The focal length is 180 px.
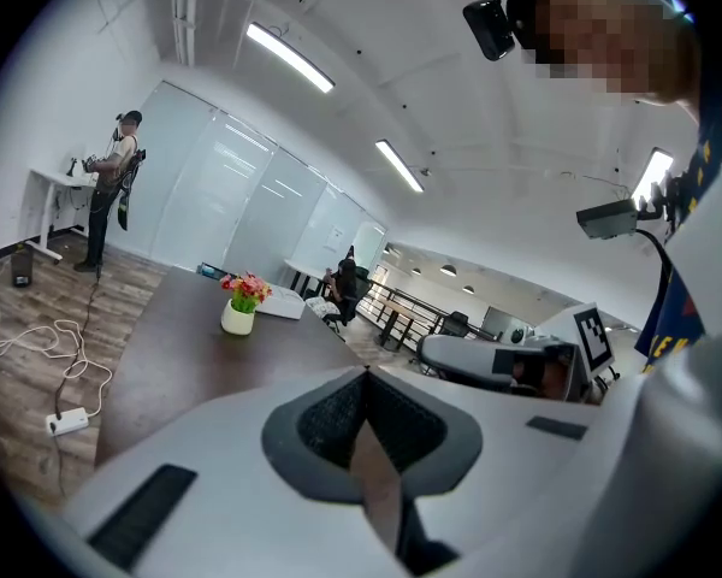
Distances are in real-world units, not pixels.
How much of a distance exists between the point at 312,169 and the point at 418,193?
262.8 cm

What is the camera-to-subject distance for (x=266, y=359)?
490mm

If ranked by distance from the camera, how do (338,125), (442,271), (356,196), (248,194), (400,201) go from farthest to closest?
(442,271) > (400,201) > (356,196) > (338,125) > (248,194)

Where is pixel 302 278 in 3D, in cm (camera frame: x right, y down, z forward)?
(-104.6, -17.9, 317.0)

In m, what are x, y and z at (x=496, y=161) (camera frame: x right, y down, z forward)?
(2.202, -2.052, 2.135)

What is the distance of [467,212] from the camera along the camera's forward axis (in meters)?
3.323

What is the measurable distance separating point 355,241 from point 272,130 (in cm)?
263.0

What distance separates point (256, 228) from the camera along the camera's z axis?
2.530 meters

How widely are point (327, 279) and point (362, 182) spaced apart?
239.4cm

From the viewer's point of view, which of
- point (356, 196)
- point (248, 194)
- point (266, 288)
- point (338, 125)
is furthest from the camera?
point (356, 196)

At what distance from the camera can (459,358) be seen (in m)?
0.132

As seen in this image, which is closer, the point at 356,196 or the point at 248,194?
the point at 248,194

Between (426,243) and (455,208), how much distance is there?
102.3 cm

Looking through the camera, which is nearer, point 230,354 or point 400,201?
point 230,354

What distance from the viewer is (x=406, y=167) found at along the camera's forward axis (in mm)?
2374

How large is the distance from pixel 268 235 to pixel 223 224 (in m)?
0.722

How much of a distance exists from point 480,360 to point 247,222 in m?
3.109

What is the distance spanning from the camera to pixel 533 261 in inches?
94.68

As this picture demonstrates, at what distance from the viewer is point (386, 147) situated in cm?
206.7

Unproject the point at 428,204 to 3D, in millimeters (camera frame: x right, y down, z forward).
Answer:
(1646, -2054, 3970)

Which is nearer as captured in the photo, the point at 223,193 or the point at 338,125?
the point at 223,193

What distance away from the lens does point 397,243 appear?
4.472 metres

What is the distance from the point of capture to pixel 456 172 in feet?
9.308
